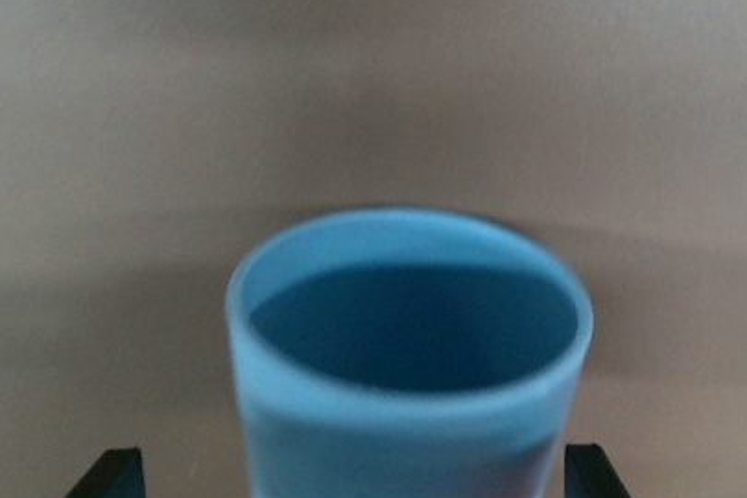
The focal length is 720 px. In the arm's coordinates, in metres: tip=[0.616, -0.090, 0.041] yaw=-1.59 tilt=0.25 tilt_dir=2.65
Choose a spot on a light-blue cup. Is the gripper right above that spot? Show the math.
Light-blue cup: pixel (408, 342)
Where the gripper would land: (356, 458)
Error right in the image ≈ 0.009 m
Error up in the image ≈ 0.011 m
Image right, in the arm's axes = (cos(yaw), sin(yaw)) = (cos(-1.59), sin(-1.59)) = (-0.019, -1.000)
Image up, in the arm's axes = (-sin(yaw), cos(yaw)) = (1.000, -0.019)
Move = error right × image right + error up × image up = 0.009 × (-0.019, -1.000) + 0.011 × (1.000, -0.019) = (0.011, -0.009) m
Goal = tip + move = (0.616, -0.090) + (0.011, -0.009) = (0.627, -0.099) m
Length of the move = √(0.011² + (-0.009)²) = 0.014 m
Lined up (within 0.02 m)? 0.014 < 0.02, so yes
